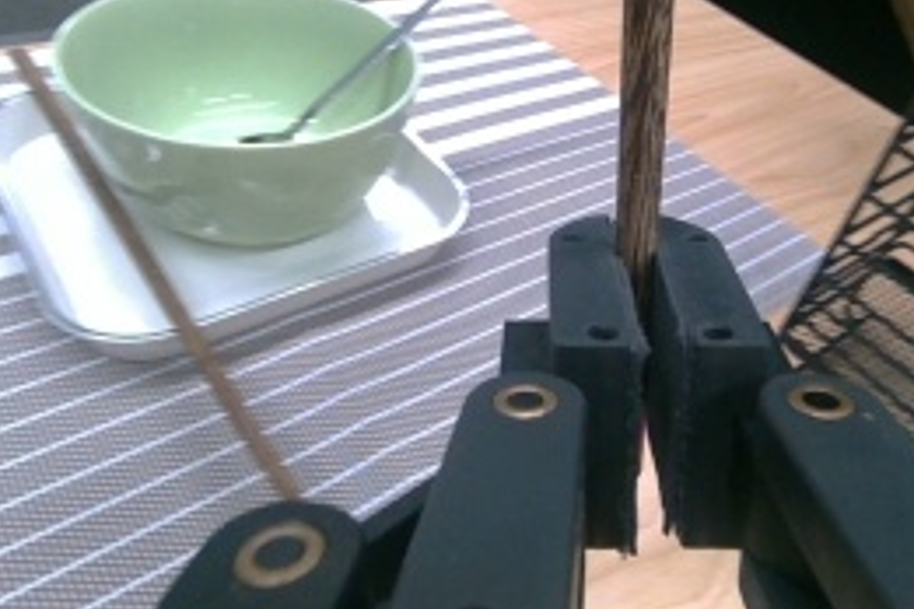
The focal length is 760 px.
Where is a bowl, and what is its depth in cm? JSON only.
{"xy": [197, 57], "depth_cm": 30.4}
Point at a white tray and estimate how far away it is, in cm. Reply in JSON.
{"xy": [243, 285], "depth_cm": 27.2}
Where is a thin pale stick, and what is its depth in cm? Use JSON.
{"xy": [264, 453], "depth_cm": 20.1}
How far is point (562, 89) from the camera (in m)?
0.429
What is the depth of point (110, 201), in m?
0.262
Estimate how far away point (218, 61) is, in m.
0.309
